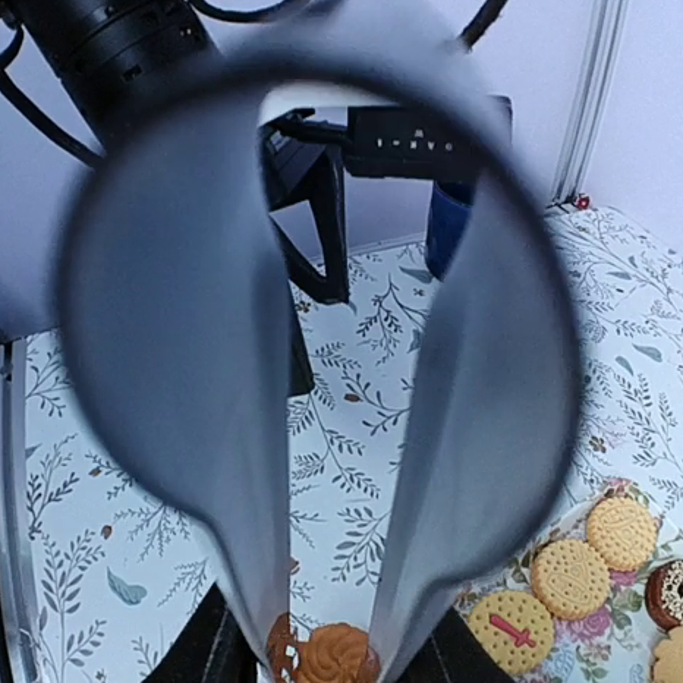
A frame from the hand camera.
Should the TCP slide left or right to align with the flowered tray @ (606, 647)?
It's right for the flowered tray @ (606, 647).
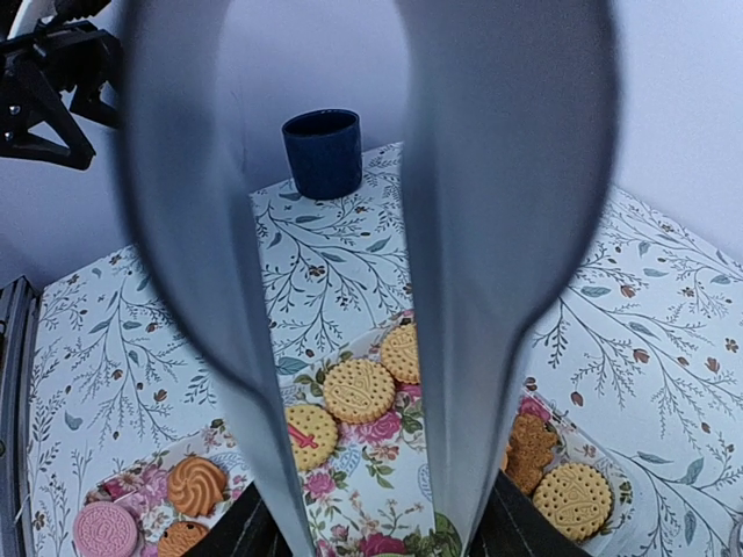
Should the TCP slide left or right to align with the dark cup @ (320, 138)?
It's left for the dark cup @ (320, 138).
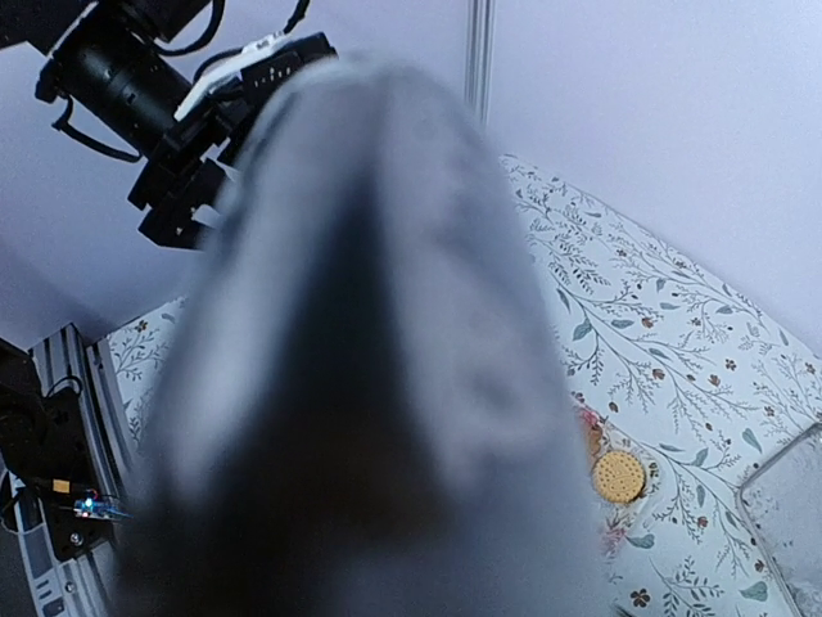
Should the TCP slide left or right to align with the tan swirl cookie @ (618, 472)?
It's right for the tan swirl cookie @ (618, 472).
